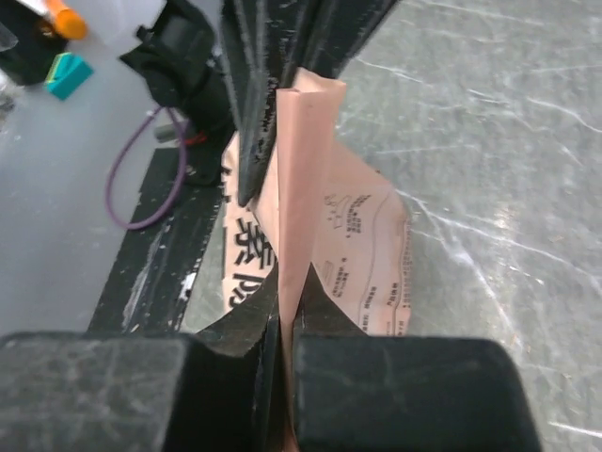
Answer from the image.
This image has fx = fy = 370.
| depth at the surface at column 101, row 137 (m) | 0.54 |
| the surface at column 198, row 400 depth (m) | 0.04 |
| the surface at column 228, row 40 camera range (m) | 0.14 |
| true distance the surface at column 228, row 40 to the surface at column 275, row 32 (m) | 0.05 |
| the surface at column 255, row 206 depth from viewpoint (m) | 0.13 |
